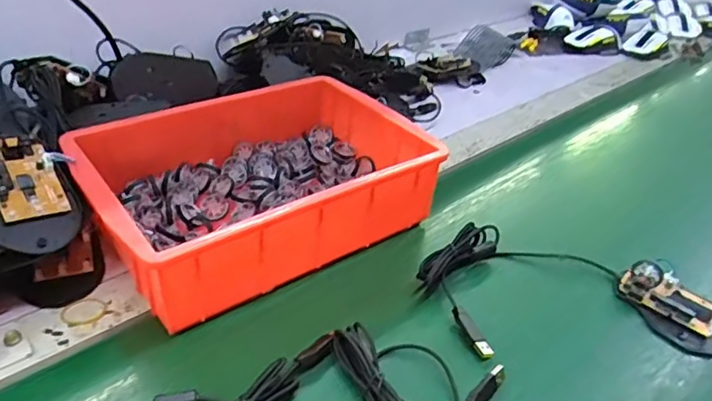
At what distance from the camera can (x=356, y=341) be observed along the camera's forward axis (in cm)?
41.2

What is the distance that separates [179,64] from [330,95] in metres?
0.17

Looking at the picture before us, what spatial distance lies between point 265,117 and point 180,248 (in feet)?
0.81

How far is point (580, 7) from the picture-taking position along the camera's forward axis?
116.5cm

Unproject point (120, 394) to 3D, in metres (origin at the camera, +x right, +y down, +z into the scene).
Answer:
(-0.160, 0.132, 0.385)

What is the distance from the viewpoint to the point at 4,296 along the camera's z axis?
0.44 metres

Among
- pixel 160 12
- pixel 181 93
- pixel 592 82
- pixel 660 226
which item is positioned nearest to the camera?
pixel 181 93

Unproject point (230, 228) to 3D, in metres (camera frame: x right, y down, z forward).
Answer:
(-0.091, 0.020, 0.411)

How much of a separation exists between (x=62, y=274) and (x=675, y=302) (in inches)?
19.98

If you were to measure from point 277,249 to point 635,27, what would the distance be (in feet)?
3.12

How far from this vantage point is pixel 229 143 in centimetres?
58.3

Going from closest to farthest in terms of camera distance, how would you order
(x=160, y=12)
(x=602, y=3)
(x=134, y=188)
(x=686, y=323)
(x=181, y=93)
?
(x=686, y=323)
(x=134, y=188)
(x=181, y=93)
(x=602, y=3)
(x=160, y=12)

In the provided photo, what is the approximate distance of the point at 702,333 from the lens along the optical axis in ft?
1.53

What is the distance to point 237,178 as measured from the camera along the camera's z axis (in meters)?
0.57

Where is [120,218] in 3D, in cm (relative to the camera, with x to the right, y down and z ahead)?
(-16.6, 1.3, 40.0)

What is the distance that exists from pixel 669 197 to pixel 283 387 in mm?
1205

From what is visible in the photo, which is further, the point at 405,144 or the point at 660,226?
the point at 660,226

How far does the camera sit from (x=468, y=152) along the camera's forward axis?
69.7 cm

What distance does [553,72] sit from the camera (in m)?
0.91

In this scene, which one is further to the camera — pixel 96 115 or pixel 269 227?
pixel 96 115

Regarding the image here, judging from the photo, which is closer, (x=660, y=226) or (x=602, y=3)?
(x=602, y=3)

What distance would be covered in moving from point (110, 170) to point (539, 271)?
406 millimetres

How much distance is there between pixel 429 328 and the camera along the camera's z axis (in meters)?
0.46
